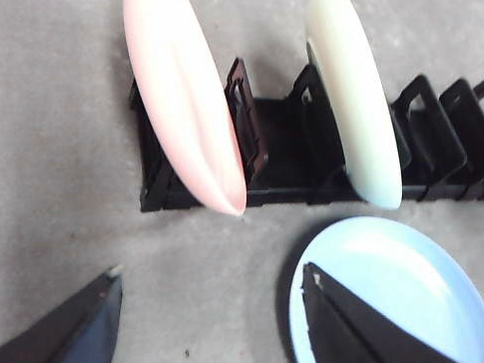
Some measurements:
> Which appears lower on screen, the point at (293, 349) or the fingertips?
The point at (293, 349).
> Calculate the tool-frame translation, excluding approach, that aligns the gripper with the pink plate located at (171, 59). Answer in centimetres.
Left 2.7 centimetres, up 3.8 centimetres.
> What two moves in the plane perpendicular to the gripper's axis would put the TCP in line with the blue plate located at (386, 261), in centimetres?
Right 16.2 centimetres, down 16.0 centimetres.
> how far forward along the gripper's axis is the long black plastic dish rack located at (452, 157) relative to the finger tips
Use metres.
About 0.310 metres.
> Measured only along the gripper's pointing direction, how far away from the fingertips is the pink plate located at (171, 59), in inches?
About 7.0 inches.
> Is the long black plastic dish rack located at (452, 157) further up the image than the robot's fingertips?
Yes.
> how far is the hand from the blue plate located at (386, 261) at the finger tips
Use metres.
About 0.350 metres.
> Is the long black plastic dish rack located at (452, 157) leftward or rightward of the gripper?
Right.
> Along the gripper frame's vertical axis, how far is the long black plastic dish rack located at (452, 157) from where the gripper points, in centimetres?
Down 7.1 centimetres.
